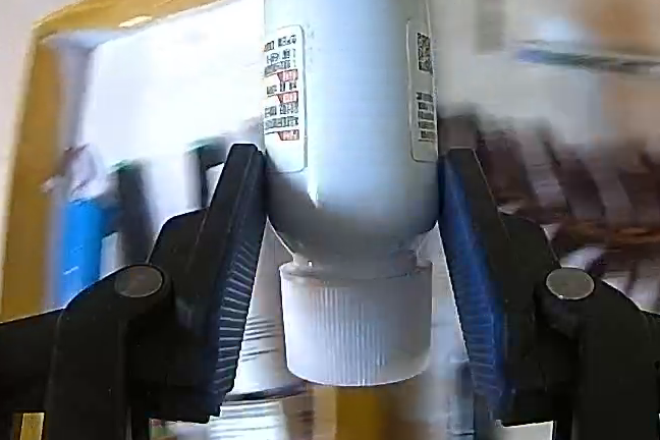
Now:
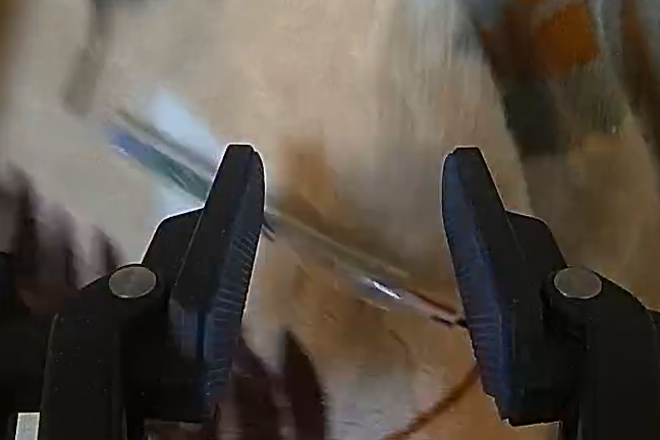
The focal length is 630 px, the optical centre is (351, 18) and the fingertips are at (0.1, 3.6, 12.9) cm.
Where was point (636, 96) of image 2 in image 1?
out of view
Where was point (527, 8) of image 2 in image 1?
out of view
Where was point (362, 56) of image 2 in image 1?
out of view
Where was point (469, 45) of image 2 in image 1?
out of view
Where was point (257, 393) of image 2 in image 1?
[657, 183]
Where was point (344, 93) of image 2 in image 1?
out of view
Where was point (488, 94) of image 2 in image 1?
out of view
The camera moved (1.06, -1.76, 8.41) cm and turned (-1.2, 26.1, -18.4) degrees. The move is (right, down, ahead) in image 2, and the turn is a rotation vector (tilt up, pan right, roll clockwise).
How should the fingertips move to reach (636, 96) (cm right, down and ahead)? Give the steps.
Match in image 1: out of view, so can't triangulate
Depth by eye ≈ 14.7 cm
Right of the camera ≈ 7.2 cm
Down from the camera ≈ 2.0 cm
From the fingertips = (right, down, depth) − fingertips = (7.2, 2.0, 14.7) − (0.1, 3.6, 12.9) = (7.1, -1.6, 1.8) cm
Between the fingers? no
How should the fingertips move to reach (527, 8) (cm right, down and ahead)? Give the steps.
Match in image 1: out of view, so can't triangulate
Depth by eye ≈ 14.8 cm
Right of the camera = (x − centre x) × depth / focal length = (527 − 351) × 14.8 / 630 = 4.1 cm
Down from the camera = (y − centre y) × depth / focal length = (8 − 18) × 14.8 / 630 = -0.2 cm
From the fingertips = (right, down, depth) − fingertips = (4.1, -0.2, 14.8) − (0.1, 3.6, 12.9) = (4.0, -3.8, 1.9) cm
Between the fingers? no
